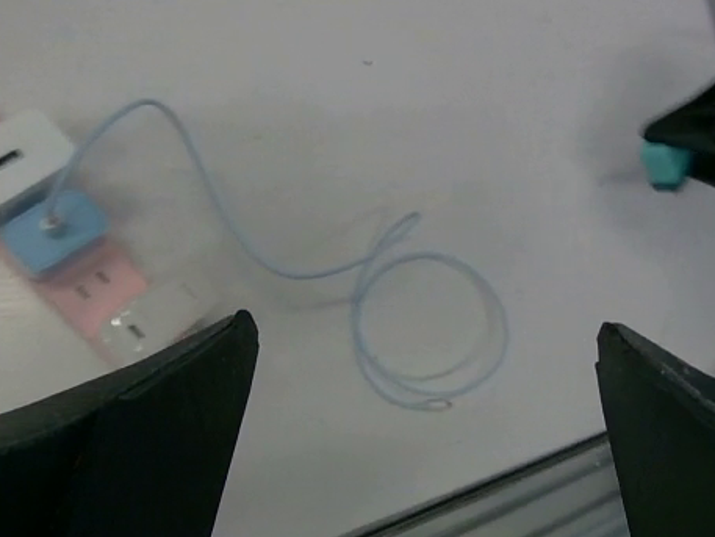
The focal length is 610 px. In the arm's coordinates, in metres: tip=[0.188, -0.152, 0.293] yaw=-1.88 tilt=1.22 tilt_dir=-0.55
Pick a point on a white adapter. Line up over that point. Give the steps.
White adapter: pixel (5, 168)
Where the gripper would land: (195, 385)
Gap right in the image ~ -0.109 m
Gap up in the image ~ 0.089 m
Image right, in the arm's axes = (cos(yaw), sin(yaw)) = (cos(-1.88), sin(-1.88)) = (-0.304, -0.953)
Image up, in the arm's axes = (-sin(yaw), cos(yaw)) = (0.953, -0.304)
Move = gap right * image right + gap up * image up = -0.109 * (-0.304, -0.953) + 0.089 * (0.953, -0.304) = (0.118, 0.077) m
New position = tip + move = (0.188, -0.152) + (0.118, 0.077) = (0.306, -0.075) m
Distance to move = sqrt(0.118**2 + 0.077**2) = 0.141 m
Lined up before moving (within 0.02 m)? 0.141 >= 0.02, so no
